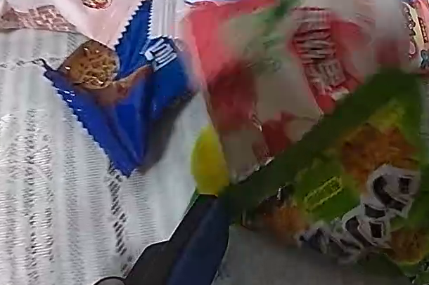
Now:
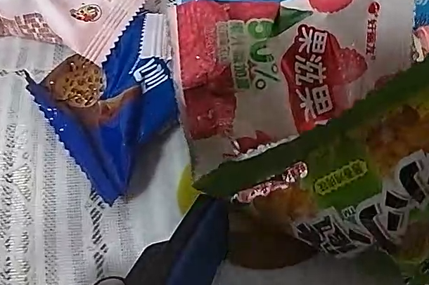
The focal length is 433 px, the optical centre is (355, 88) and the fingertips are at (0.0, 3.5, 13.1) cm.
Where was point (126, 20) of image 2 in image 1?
[135, 5]
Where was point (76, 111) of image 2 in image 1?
[92, 92]
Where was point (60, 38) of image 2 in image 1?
[73, 26]
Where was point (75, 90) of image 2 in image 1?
[90, 73]
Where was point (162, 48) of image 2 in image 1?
[169, 29]
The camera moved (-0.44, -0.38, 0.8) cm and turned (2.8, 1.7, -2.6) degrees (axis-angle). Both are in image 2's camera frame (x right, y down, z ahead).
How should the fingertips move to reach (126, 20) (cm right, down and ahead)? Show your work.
Same point in image 1: (135, 5)
Lens distortion: too large to triangulate
Depth: about 13.2 cm
Right of the camera: about -7.8 cm
Down from the camera: about -2.3 cm
From the fingertips = (right, down, depth) - fingertips = (-7.8, -2.3, 13.2) - (0.0, 3.5, 13.1) = (-7.8, -5.8, 0.1) cm
Between the fingers? no
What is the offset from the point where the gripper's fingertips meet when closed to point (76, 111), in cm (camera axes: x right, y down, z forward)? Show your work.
Same point in image 1: (92, 92)
Lens distortion: too large to triangulate
Depth: about 11.3 cm
Right of the camera: about -8.6 cm
Down from the camera: about 0.7 cm
From the fingertips = (right, down, depth) - fingertips = (-8.6, 0.7, 11.3) - (0.0, 3.5, 13.1) = (-8.6, -2.8, -1.8) cm
Between the fingers? no
